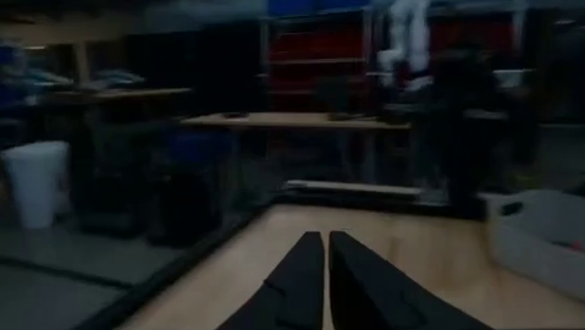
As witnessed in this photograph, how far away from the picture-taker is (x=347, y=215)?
2.440 ft

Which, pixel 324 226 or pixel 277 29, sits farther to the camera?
pixel 277 29

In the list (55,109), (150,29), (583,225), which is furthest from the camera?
(150,29)

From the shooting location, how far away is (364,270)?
0.257 ft

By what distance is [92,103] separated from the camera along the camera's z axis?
3512 mm

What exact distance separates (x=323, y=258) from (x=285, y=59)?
168.34 inches

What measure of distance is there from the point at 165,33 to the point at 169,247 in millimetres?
2832

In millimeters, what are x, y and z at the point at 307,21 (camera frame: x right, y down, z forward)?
(149, -1467, 4100)

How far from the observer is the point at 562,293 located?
46.1cm

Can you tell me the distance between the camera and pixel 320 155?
3932 mm

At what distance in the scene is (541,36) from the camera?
12.814 feet

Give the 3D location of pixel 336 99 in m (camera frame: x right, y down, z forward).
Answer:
(0.410, -0.609, 3.734)

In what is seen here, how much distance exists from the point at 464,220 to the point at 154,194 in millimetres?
2381

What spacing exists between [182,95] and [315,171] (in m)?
1.671

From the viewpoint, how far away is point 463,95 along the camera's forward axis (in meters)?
0.575

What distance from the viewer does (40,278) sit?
7.518ft

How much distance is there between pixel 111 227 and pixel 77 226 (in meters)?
0.417

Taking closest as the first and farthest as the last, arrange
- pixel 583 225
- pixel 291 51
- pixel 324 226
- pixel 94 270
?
pixel 583 225 < pixel 324 226 < pixel 94 270 < pixel 291 51

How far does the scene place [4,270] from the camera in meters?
2.391

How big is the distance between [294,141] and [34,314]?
2722 mm

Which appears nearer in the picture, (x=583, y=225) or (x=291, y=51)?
(x=583, y=225)

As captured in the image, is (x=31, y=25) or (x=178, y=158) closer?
(x=178, y=158)

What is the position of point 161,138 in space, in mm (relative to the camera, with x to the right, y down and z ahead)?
(-1211, -241, 3665)
